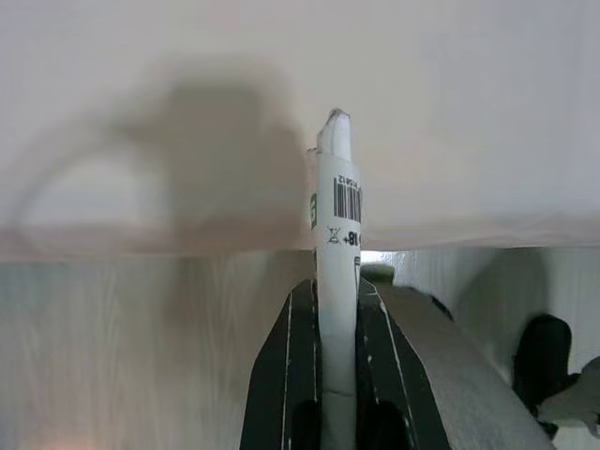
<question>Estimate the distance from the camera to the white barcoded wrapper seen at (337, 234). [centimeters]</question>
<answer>8.0 cm</answer>
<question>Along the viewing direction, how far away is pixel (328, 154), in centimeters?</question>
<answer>8.6 cm</answer>
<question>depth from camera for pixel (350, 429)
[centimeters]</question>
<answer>7.3 cm</answer>
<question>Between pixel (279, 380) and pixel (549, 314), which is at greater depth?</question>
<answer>pixel (549, 314)</answer>
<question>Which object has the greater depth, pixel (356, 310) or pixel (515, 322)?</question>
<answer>pixel (515, 322)</answer>
